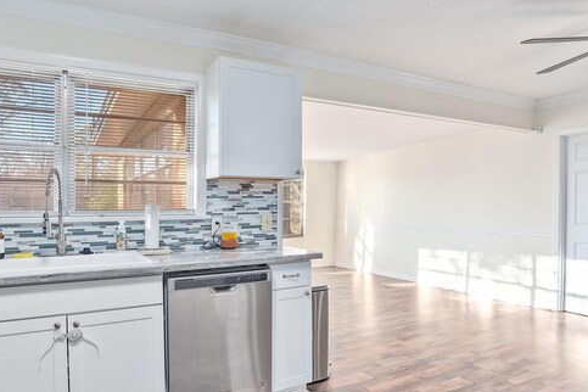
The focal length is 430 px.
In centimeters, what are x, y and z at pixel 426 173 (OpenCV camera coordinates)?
(209, -35, 696)

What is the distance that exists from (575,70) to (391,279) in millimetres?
4281

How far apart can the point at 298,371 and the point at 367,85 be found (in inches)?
93.5

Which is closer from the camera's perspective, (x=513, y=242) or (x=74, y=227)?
(x=74, y=227)

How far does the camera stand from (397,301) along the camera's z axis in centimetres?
557

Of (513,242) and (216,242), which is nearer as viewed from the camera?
(216,242)

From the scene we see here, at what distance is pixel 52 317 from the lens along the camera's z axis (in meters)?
1.94

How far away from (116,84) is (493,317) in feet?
14.3

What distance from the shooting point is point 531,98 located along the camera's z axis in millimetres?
4951

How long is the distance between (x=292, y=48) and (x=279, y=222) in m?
1.31

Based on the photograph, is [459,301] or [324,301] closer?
[324,301]

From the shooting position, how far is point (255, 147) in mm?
2858

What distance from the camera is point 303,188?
8999 mm

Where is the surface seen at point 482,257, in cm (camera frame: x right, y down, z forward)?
(253, 83, 591)

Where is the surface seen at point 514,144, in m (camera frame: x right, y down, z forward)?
(2.72, -0.63, 5.50)

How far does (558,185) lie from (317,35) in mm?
3471

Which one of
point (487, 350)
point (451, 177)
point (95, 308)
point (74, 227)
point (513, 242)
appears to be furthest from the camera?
point (451, 177)

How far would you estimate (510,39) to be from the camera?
3207 mm

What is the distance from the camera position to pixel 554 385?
2.93m

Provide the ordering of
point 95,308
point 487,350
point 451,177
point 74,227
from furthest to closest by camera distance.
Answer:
1. point 451,177
2. point 487,350
3. point 74,227
4. point 95,308

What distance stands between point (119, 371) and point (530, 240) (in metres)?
4.86

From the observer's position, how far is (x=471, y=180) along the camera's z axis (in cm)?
614

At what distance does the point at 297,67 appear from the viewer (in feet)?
11.1
